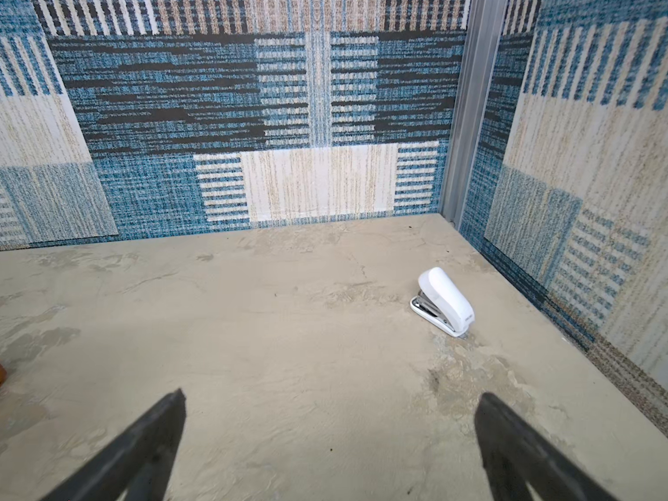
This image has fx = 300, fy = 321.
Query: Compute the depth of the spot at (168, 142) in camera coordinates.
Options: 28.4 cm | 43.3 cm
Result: 43.3 cm
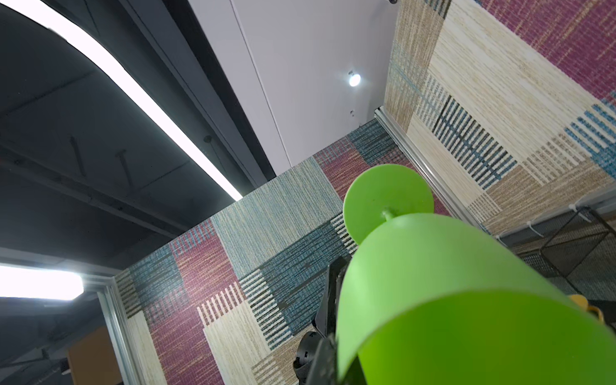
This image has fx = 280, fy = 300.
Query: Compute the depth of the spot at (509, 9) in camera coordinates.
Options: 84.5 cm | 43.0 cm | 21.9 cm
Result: 43.0 cm
